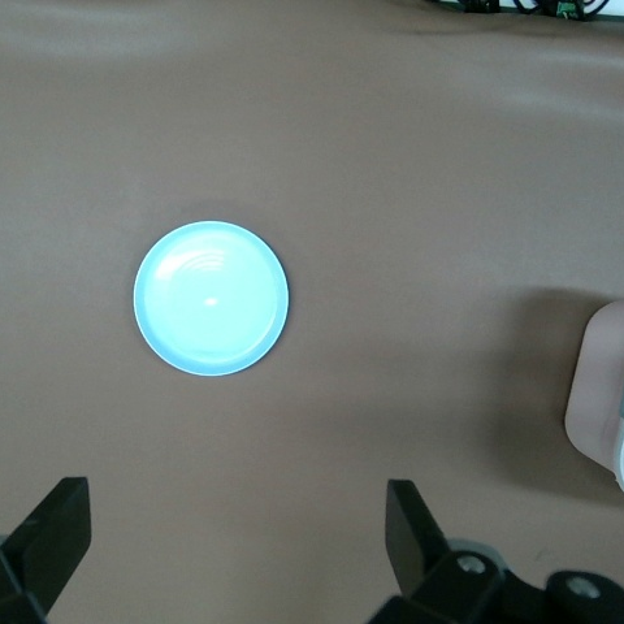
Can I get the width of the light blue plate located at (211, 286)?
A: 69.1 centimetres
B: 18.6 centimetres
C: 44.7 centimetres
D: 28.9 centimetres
B

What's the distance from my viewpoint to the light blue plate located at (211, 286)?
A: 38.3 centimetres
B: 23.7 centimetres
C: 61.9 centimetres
C

